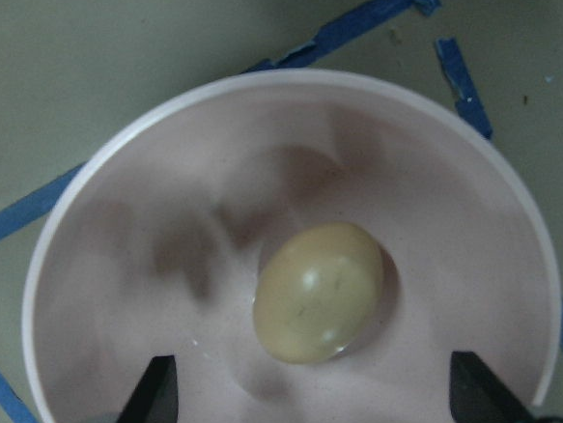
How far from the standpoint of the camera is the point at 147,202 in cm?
14.8

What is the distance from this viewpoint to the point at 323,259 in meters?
0.155

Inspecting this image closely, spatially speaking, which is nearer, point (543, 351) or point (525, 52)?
point (543, 351)

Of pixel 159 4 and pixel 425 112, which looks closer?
pixel 425 112

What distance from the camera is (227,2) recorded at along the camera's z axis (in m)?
0.168

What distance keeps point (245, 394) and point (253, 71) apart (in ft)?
0.427

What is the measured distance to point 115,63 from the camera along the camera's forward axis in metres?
0.171

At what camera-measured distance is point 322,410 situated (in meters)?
0.182

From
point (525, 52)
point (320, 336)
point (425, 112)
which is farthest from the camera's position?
point (525, 52)

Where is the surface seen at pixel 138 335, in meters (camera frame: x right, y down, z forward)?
(-0.052, 0.045, 0.164)

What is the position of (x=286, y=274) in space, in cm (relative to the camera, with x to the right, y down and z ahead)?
(0.2, 2.2, 15.8)

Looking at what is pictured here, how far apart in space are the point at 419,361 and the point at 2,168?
0.595 feet

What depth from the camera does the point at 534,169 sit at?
0.191 metres

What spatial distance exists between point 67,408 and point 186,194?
77mm

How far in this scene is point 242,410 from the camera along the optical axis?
18.0 centimetres

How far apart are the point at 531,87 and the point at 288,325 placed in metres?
0.137

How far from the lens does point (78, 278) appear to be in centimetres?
13.3

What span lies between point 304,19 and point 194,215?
0.087 m

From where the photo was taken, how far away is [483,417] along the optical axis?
0.404ft

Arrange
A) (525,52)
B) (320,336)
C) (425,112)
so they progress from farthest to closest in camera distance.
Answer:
(525,52), (320,336), (425,112)

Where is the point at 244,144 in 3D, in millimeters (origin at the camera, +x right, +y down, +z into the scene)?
(-13, -24, 157)

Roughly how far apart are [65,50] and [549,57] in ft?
0.626

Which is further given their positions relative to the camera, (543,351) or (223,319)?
(223,319)
